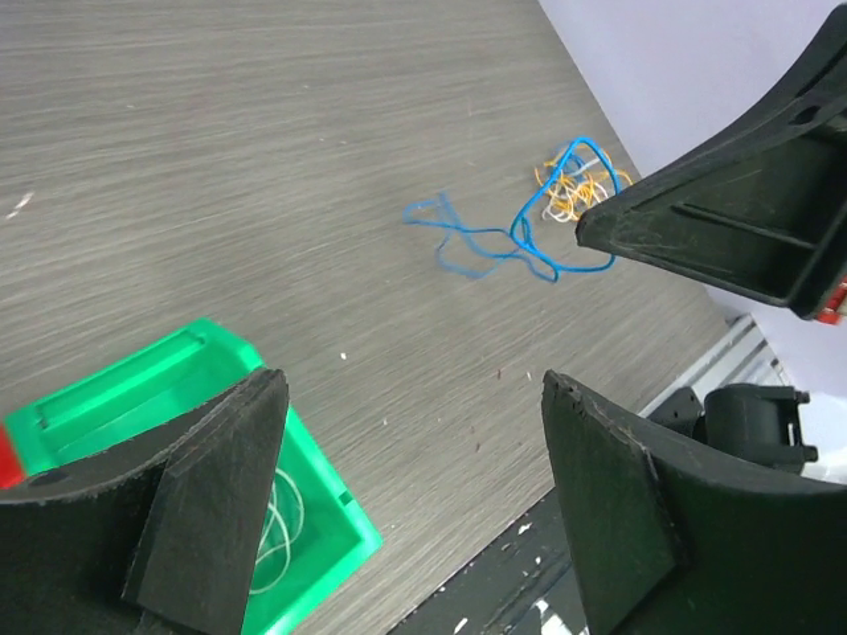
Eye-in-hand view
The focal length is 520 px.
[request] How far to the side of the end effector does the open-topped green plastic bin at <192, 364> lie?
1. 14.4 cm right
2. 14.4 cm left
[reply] 2. 14.4 cm left
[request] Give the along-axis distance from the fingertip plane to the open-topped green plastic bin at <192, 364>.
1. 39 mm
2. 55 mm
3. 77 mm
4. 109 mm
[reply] 4. 109 mm
